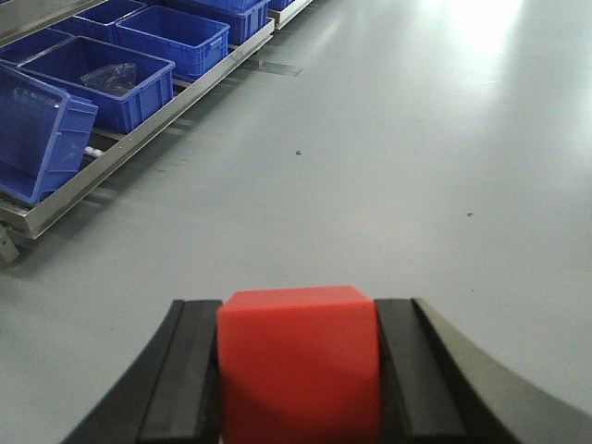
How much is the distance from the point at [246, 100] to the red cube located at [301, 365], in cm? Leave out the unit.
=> 236.2
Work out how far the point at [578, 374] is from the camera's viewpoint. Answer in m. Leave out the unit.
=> 1.133
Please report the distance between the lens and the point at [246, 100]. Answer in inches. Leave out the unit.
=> 93.5
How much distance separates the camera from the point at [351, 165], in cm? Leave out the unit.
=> 187.7
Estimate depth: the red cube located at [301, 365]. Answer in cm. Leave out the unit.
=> 10.1
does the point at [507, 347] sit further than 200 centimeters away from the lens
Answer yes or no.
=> no
